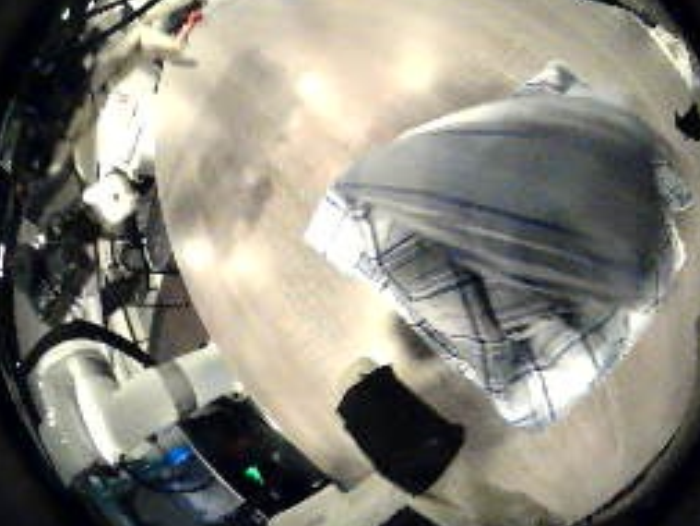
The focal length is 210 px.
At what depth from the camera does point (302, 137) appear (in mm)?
180

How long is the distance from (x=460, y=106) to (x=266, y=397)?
0.369 m

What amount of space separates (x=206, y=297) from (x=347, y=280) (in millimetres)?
220

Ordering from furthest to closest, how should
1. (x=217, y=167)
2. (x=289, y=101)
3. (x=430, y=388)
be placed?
(x=217, y=167) → (x=289, y=101) → (x=430, y=388)

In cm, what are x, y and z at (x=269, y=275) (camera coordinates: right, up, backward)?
(-8.2, -1.4, -20.8)

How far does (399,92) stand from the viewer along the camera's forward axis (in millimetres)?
142

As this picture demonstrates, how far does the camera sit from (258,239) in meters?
0.211

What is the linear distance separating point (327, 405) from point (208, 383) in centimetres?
24.7

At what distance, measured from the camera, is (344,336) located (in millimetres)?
182

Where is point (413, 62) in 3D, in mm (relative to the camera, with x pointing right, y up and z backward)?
(56, 182, -133)

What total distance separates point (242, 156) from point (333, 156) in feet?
0.419

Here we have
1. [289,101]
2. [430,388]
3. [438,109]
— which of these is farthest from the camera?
[289,101]

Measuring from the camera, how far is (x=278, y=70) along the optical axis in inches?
7.43

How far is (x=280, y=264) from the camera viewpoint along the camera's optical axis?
0.660ft

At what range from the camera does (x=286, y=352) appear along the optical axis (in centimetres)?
21.0

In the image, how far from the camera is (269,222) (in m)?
0.203

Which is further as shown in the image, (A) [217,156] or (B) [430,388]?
(A) [217,156]

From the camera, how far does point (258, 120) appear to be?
202 millimetres

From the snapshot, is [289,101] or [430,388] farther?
[289,101]

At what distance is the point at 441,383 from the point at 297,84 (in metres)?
0.328

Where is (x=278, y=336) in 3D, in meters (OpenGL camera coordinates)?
(-0.076, -0.078, -0.212)

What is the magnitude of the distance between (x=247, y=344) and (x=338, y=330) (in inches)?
5.15

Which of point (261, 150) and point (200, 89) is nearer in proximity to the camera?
point (261, 150)
